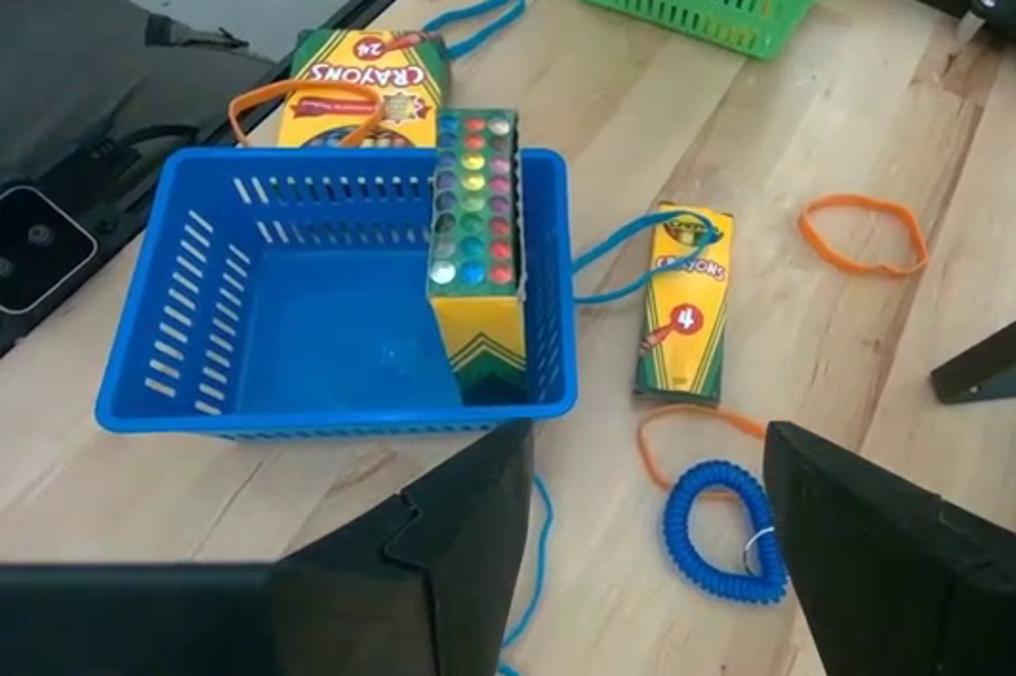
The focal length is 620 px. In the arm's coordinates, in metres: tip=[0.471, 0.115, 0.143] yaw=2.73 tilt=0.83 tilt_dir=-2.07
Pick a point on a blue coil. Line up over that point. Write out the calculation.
Blue coil: at (715, 475)
Going straight down, the gripper lands at: (596, 555)
Offset right in the picture ≈ 0.046 m
Offset up in the picture ≈ 0.029 m
Picture right, in the arm's axes = (cos(yaw), sin(yaw)) = (cos(2.73), sin(2.73)) = (-0.916, 0.400)
Picture up, in the arm's axes = (-sin(yaw), cos(yaw)) = (-0.400, -0.916)
Move = offset right * picture right + offset up * picture up = 0.046 * (-0.916, 0.400) + 0.029 * (-0.400, -0.916) = (-0.054, -0.008) m
Goal = tip + move = (0.471, 0.115) + (-0.054, -0.008) = (0.417, 0.107) m
Length of the move = sqrt((-0.054)^2 + (-0.008)^2) = 0.055 m
Lined up before moving (within 0.02 m)? 0.055 >= 0.02, so no
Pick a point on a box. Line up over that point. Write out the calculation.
Box: at (687, 294)
Going straight down, the gripper lands at: (596, 555)
Offset right in the picture ≈ 0.039 m
Offset up in the picture ≈ 0.110 m
Picture right, in the arm's axes = (cos(yaw), sin(yaw)) = (cos(2.73), sin(2.73)) = (-0.916, 0.400)
Picture up, in the arm's axes = (-sin(yaw), cos(yaw)) = (-0.400, -0.916)
Move = offset right * picture right + offset up * picture up = 0.039 * (-0.916, 0.400) + 0.110 * (-0.400, -0.916) = (-0.080, -0.085) m
Goal = tip + move = (0.471, 0.115) + (-0.080, -0.085) = (0.391, 0.030) m
Length of the move = sqrt((-0.080)^2 + (-0.085)^2) = 0.117 m
Lined up before moving (within 0.02 m)? 0.117 >= 0.02, so no
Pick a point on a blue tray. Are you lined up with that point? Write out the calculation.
Blue tray: at (279, 345)
Going straight down, the gripper lands at: (596, 555)
Offset right in the picture ≈ -0.139 m
Offset up in the picture ≈ 0.083 m
Picture right, in the arm's axes = (cos(yaw), sin(yaw)) = (cos(2.73), sin(2.73)) = (-0.916, 0.400)
Picture up, in the arm's axes = (-sin(yaw), cos(yaw)) = (-0.400, -0.916)
Move = offset right * picture right + offset up * picture up = -0.139 * (-0.916, 0.400) + 0.083 * (-0.400, -0.916) = (0.094, -0.132) m
Goal = tip + move = (0.471, 0.115) + (0.094, -0.132) = (0.565, -0.017) m
Length of the move = sqrt(0.094^2 + (-0.132)^2) = 0.162 m
Lined up (within 0.02 m)? 0.162 >= 0.02, so no
